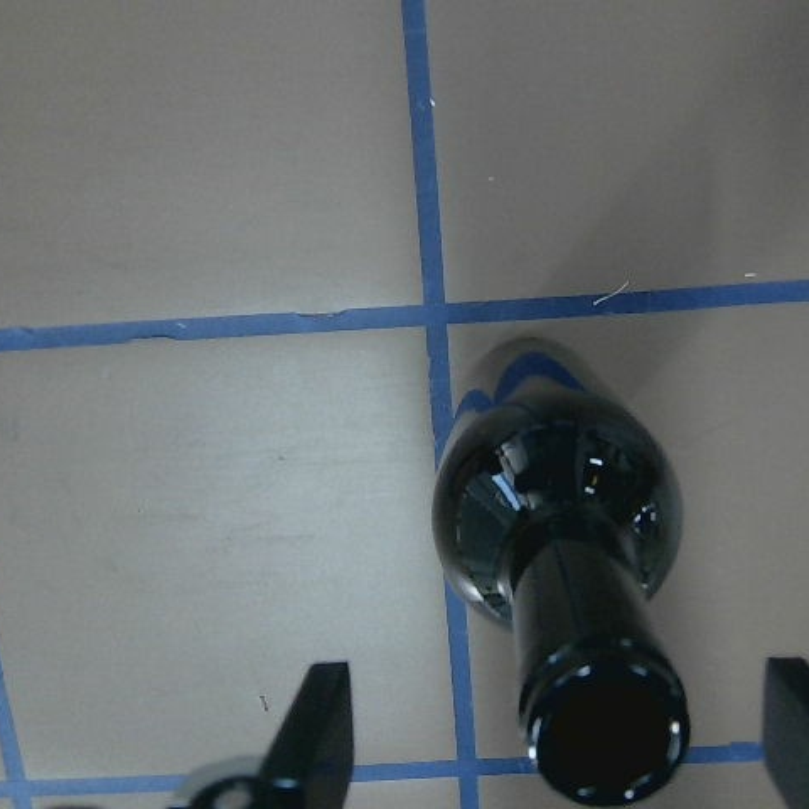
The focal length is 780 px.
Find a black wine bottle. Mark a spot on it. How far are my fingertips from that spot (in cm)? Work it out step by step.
Where the fingertips would meet: at (553, 687), depth: about 16.0 cm
Black wine bottle: at (558, 496), depth: about 20.1 cm
Ahead = object depth - fingertip depth = 20.1 - 16.0 = 4.1 cm
Right of the fingertips: about 0.4 cm
Down from the fingertips: about -3.4 cm
Distance = sqrt(ahead^2 + right^2 + down^2) = sqrt(4.1^2 + 0.4^2 + (-3.4)^2) = 5.3 cm
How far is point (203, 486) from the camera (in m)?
0.38
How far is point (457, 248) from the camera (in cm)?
35.4
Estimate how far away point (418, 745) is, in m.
0.41
